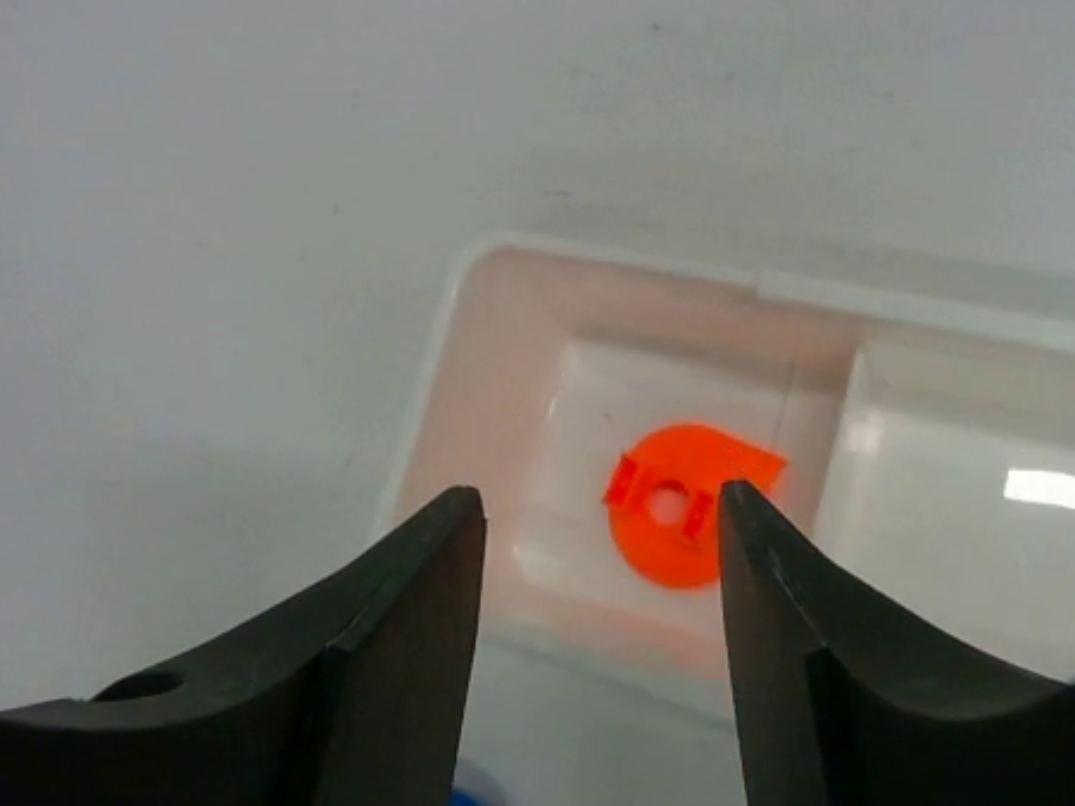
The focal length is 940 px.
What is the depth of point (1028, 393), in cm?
22.5
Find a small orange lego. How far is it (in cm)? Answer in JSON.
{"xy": [667, 481], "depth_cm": 26.2}
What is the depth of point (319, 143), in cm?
34.0
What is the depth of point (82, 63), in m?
0.391
